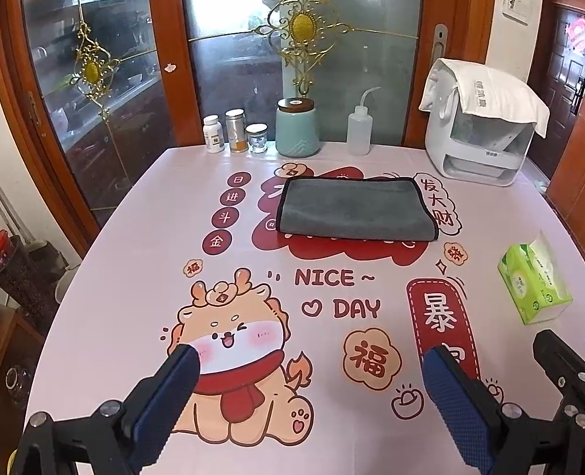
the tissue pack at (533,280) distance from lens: 35 cm
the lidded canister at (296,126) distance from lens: 66 cm
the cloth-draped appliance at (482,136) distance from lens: 57 cm
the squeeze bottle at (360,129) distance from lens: 68 cm
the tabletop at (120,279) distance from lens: 47 cm
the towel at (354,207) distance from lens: 55 cm
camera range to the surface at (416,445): 26 cm
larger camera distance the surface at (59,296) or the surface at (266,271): The surface at (59,296)
